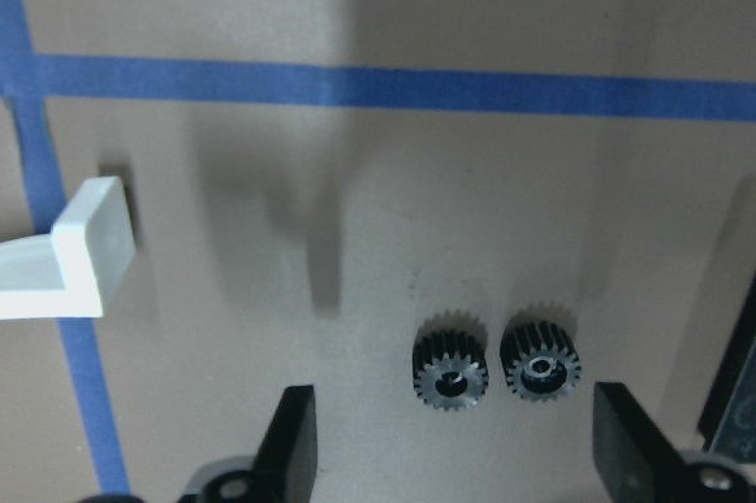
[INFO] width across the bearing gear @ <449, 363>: 2.1 centimetres
